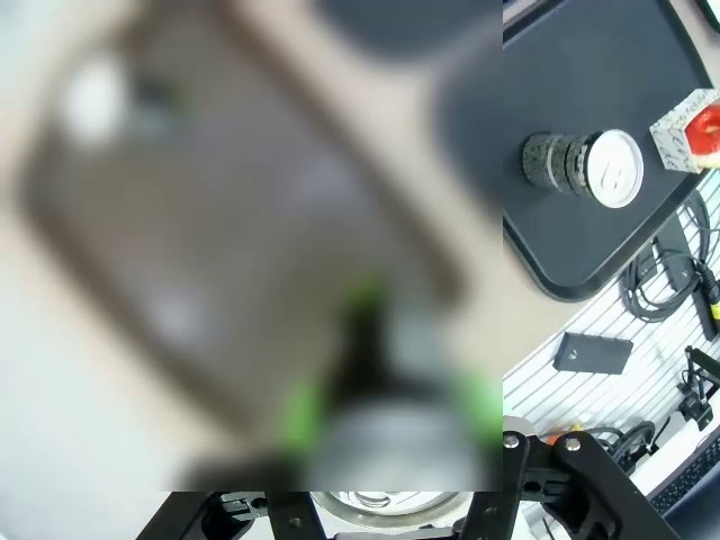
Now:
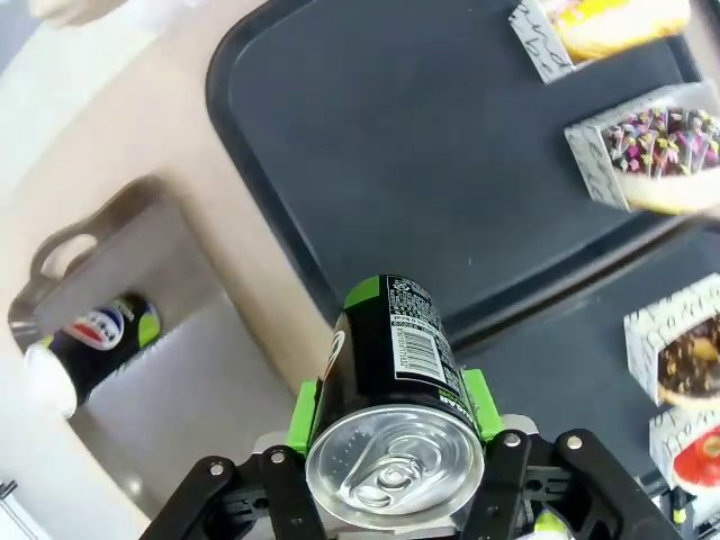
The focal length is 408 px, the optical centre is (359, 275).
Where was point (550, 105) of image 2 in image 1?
out of view
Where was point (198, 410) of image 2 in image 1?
[233, 199]
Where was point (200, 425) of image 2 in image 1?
[237, 221]
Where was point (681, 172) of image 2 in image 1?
out of view
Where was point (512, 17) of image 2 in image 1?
out of view
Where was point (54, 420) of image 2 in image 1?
[61, 322]
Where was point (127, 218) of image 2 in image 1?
[152, 26]
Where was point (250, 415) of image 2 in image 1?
[290, 181]
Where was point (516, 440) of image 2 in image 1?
on the gripper
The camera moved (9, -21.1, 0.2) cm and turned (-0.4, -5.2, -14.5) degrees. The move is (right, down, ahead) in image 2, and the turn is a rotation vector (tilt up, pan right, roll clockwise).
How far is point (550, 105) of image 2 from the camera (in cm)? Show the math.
Same point in image 1: out of view, so can't triangulate
Depth ~ 23.9 cm
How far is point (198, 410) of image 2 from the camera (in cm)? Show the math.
Same point in image 1: (233, 199)
Lens distortion: too large to triangulate
Depth ~ 34.0 cm
